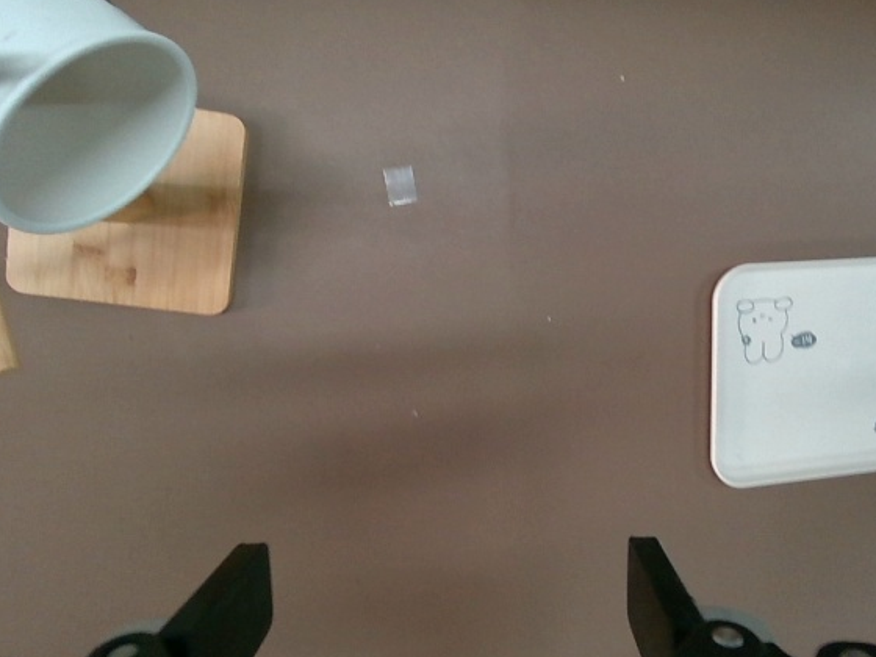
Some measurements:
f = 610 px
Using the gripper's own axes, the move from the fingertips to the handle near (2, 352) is 20 centimetres left, 4 centimetres up and 10 centimetres forward.
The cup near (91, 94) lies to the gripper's left.
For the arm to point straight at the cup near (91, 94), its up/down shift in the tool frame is 15 centimetres up.
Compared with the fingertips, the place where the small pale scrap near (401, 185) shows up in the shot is higher.
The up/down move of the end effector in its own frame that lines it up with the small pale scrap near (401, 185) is 15 centimetres up.
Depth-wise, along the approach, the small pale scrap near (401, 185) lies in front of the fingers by 36 centimetres.
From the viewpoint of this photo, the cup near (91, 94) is 24 centimetres away.
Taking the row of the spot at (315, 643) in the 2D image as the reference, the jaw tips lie above it.
